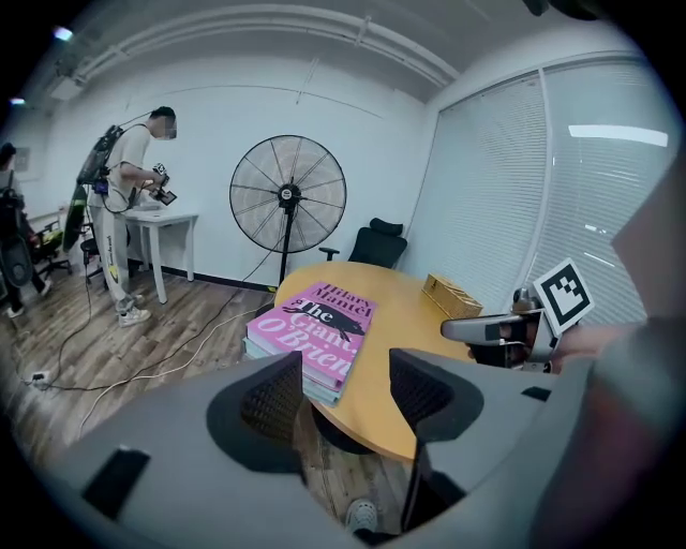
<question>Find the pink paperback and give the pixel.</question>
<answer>(317, 323)</answer>
